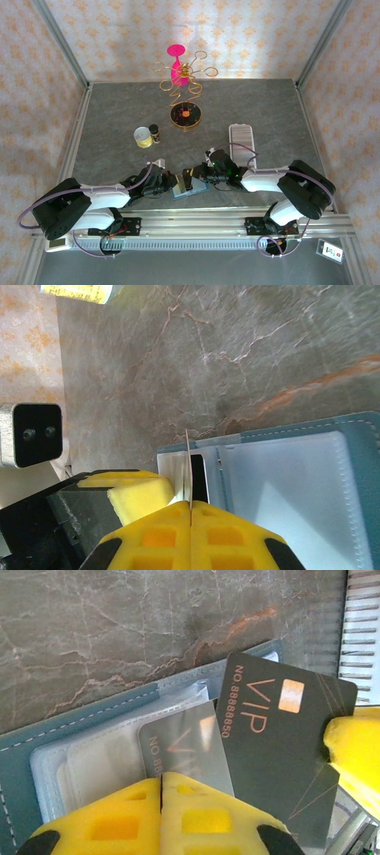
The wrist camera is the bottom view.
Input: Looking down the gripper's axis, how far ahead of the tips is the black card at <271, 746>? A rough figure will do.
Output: That'd be 2 centimetres.
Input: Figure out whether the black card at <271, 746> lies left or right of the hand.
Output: Right for the black card at <271, 746>.
